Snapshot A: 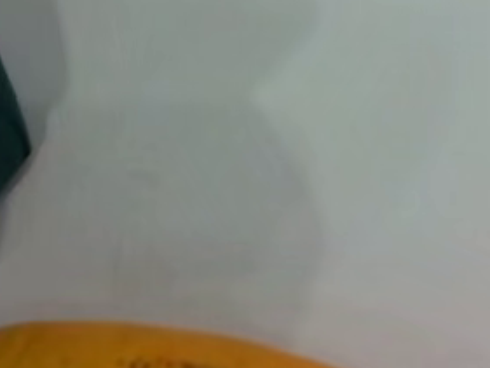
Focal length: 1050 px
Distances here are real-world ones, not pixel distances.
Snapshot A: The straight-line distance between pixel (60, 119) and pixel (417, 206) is 11.0 cm.
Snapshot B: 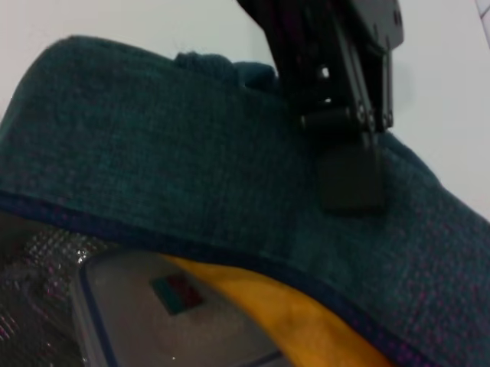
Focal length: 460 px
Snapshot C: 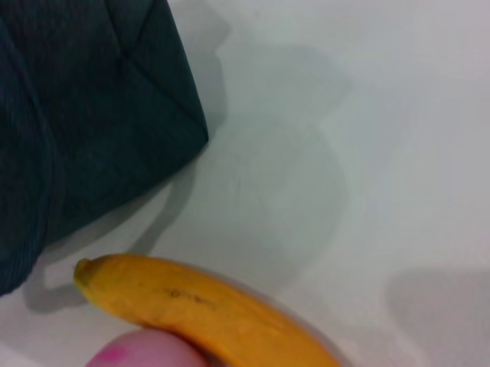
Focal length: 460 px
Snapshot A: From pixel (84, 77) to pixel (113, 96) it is 1.4 cm.
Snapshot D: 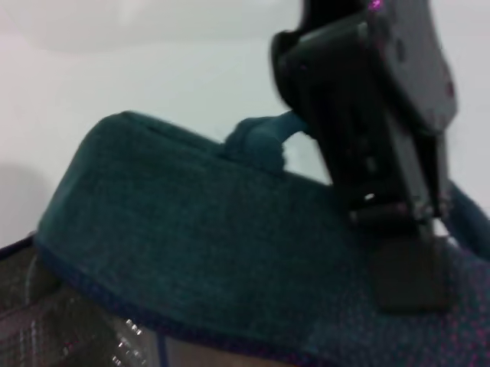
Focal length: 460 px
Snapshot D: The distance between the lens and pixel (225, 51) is 45.3 cm.
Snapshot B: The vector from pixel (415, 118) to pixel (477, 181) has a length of 8.0 cm.
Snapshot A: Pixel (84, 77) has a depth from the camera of 32.5 cm.
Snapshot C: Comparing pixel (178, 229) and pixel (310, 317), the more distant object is pixel (178, 229).
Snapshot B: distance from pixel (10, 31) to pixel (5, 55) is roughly 2.4 cm
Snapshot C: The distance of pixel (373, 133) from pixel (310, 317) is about 11.6 cm.
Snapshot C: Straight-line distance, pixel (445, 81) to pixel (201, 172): 15.9 cm.
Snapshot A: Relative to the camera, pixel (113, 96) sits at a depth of 31.8 cm.
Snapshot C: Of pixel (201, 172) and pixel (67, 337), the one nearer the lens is pixel (67, 337).
